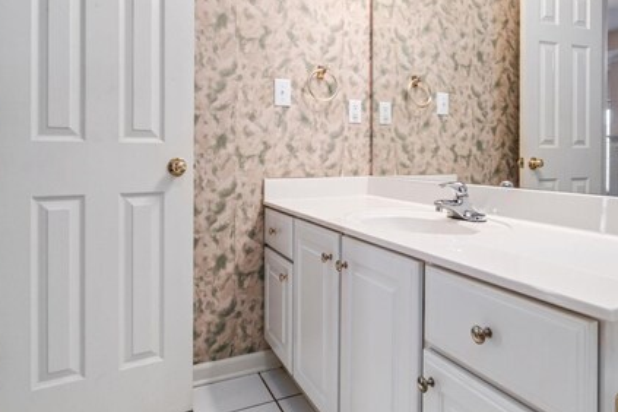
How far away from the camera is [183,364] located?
170 centimetres

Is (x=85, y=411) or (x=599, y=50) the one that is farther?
(x=85, y=411)

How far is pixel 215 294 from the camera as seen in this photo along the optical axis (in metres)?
1.87

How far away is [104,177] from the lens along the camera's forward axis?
58.9 inches

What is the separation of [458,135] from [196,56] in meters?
1.11

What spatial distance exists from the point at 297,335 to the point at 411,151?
90 centimetres

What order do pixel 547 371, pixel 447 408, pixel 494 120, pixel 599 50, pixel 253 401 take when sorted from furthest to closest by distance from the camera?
1. pixel 253 401
2. pixel 494 120
3. pixel 599 50
4. pixel 447 408
5. pixel 547 371

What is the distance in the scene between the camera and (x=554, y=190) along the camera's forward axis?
1207mm

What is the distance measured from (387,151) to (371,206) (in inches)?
16.0

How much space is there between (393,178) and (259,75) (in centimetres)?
76

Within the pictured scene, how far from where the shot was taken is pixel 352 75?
2.01 metres

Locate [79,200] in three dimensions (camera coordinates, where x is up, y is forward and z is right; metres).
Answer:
(0.02, 1.48, -0.78)

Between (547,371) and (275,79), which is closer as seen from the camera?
(547,371)

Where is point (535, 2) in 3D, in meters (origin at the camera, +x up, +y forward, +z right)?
(0.63, 1.22, 0.70)

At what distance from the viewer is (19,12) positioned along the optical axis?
4.39 feet

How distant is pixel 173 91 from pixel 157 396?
113cm

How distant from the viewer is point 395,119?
6.36ft

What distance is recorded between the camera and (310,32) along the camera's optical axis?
1.90 metres

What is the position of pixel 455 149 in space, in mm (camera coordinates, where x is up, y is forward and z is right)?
(224, 1610, 573)

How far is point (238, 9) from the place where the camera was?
1.76 metres

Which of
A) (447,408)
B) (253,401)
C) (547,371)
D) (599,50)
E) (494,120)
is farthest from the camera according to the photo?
(253,401)

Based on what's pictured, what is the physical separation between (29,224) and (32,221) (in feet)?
0.04

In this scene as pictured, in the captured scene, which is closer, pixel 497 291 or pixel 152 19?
pixel 497 291
